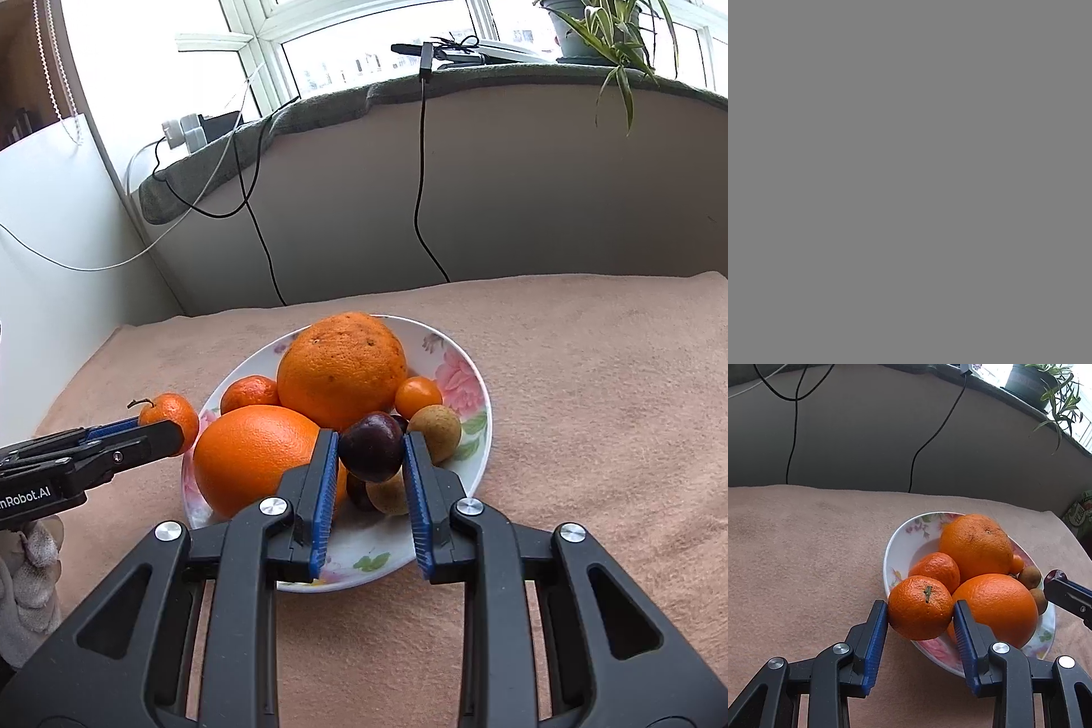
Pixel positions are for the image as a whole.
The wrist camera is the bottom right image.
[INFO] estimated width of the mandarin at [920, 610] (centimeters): 3.3
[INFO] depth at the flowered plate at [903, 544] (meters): 0.195
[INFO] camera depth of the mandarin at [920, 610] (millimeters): 105
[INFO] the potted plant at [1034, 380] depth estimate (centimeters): 37.0
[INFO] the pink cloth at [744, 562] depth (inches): 5.9
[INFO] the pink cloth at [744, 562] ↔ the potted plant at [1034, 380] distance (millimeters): 636
